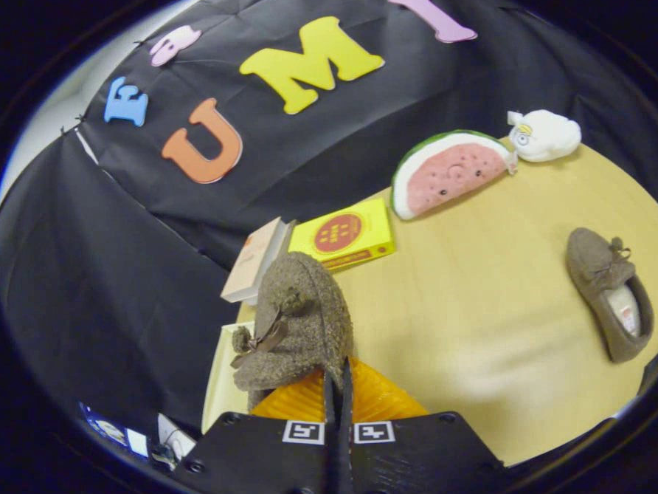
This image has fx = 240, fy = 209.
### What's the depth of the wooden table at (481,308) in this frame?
I'd estimate 29.2 cm.

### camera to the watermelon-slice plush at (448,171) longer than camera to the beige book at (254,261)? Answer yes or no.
no

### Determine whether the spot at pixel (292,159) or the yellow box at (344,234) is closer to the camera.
The yellow box at (344,234) is closer to the camera.

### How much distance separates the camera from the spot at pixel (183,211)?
91.4 cm, roughly.

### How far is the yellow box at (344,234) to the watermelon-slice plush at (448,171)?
Roughly 28.4 cm in a straight line.

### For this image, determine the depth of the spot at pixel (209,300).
About 100.3 cm from the camera.

